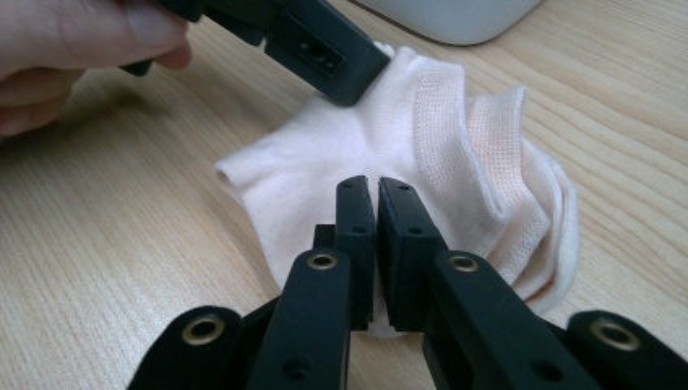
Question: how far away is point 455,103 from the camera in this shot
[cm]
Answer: 10.4 cm

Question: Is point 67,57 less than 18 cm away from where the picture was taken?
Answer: yes

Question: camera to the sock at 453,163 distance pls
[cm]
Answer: 9.6 cm

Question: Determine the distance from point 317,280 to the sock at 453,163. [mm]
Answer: 53 mm

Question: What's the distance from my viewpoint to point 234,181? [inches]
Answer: 4.0 in

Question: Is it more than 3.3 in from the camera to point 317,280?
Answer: no

